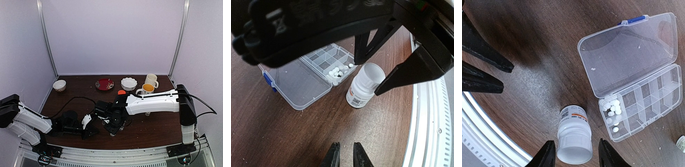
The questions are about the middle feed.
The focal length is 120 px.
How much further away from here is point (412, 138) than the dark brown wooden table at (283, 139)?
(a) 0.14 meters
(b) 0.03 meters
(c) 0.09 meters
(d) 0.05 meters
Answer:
b
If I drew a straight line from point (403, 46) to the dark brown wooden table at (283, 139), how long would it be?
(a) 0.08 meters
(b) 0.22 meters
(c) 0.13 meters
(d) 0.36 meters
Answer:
d
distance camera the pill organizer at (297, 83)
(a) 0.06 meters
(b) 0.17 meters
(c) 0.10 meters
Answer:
b
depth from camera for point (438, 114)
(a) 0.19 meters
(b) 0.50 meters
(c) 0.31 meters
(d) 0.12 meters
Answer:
a
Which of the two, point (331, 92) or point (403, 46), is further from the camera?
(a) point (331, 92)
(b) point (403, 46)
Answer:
b
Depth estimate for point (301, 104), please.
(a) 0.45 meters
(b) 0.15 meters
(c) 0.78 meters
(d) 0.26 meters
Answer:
b
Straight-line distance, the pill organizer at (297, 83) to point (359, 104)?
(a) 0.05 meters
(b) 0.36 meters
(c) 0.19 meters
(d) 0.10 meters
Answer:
d
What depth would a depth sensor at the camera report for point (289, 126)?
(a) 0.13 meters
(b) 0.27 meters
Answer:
a
